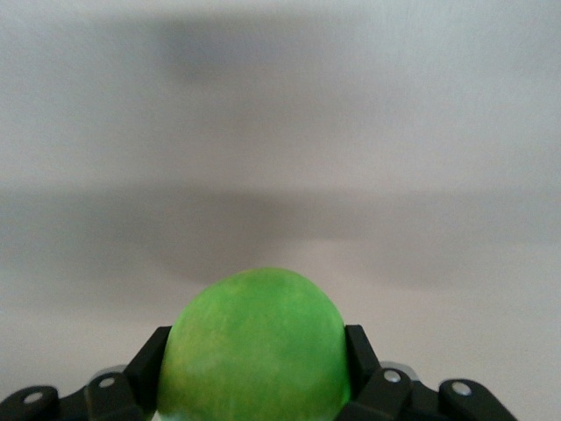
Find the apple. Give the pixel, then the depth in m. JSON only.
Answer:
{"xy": [253, 346], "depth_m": 0.116}

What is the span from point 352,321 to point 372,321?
0.017 m

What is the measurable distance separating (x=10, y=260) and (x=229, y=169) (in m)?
0.218

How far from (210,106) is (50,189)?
140 millimetres

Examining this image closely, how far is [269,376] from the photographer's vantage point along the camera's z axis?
11.1 cm

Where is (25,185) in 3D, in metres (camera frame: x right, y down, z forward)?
(-0.187, -0.019, 0.244)

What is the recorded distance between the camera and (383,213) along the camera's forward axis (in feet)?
0.766

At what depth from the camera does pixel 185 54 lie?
0.188m

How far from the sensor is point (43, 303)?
31.5 cm

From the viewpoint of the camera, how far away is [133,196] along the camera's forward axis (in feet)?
0.796

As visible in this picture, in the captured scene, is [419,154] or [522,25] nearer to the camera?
[522,25]

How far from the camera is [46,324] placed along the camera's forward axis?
333 mm

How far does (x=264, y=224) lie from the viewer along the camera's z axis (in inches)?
9.69

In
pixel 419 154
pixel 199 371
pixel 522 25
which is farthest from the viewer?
pixel 419 154

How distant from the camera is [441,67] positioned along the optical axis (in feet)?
0.596

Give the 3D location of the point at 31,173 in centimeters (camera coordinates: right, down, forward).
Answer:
(-17.8, -2.7, 23.8)

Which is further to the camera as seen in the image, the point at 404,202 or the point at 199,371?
the point at 404,202

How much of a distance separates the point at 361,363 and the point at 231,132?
0.150 metres
